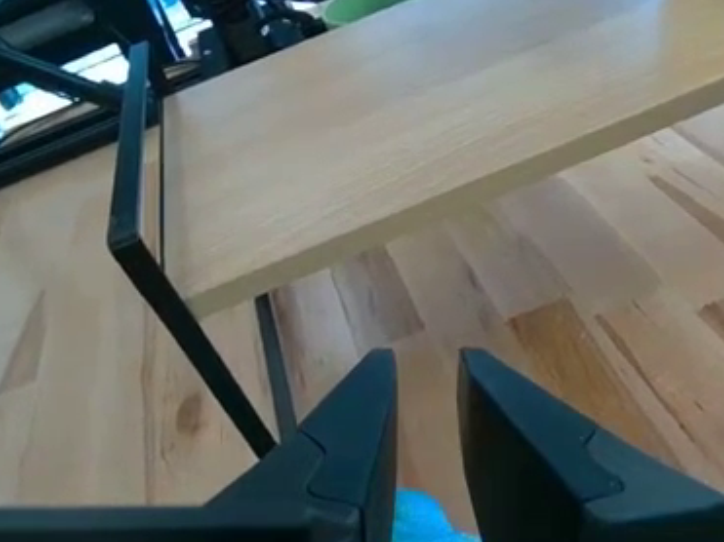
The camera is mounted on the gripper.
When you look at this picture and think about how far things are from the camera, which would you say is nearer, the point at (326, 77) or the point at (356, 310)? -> point at (326, 77)
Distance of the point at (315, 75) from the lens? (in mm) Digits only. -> 343
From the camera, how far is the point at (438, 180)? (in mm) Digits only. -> 238
